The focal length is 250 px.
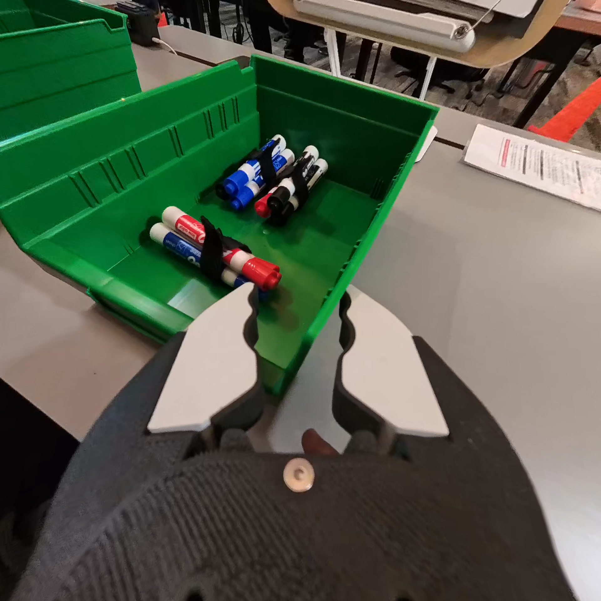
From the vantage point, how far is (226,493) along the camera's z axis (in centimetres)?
4.7

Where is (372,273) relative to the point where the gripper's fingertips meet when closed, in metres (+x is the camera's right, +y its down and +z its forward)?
(0.072, -0.020, 0.108)

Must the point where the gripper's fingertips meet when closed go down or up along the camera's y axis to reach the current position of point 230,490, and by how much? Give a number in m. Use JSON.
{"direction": "down", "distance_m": 0.043}

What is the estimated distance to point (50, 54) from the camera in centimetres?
27.3

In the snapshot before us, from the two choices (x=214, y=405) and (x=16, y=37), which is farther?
(x=16, y=37)

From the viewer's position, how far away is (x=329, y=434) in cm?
17.0

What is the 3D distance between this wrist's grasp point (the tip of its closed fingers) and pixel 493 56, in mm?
347

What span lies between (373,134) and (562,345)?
27.4 cm

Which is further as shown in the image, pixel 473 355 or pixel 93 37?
pixel 93 37

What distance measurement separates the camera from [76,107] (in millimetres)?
316

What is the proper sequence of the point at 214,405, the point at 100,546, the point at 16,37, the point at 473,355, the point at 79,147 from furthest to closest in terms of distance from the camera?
the point at 16,37 → the point at 473,355 → the point at 79,147 → the point at 214,405 → the point at 100,546

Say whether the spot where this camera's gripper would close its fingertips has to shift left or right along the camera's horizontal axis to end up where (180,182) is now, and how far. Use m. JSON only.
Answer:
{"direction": "left", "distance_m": 0.118}

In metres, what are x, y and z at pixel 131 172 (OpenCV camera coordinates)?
(-0.139, -0.105, 0.207)

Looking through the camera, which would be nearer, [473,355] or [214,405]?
[214,405]

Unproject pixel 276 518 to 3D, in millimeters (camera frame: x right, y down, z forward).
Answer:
(-4, 38, 45)

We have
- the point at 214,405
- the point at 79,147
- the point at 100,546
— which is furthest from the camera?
the point at 79,147

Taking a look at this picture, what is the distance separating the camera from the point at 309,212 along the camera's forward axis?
0.288 m

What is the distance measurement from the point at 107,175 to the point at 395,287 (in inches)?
10.25

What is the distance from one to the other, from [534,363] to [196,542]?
0.911ft

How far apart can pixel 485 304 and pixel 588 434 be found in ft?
0.383

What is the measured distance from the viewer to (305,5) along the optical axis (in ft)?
0.976

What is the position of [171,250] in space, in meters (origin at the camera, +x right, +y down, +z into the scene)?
(-0.115, -0.044, 0.223)

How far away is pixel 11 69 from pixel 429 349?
17.81 inches

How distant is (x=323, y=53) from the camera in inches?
118.69

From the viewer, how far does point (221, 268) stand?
20.8cm

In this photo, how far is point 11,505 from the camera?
0.635 feet

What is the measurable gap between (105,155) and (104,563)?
0.239 metres
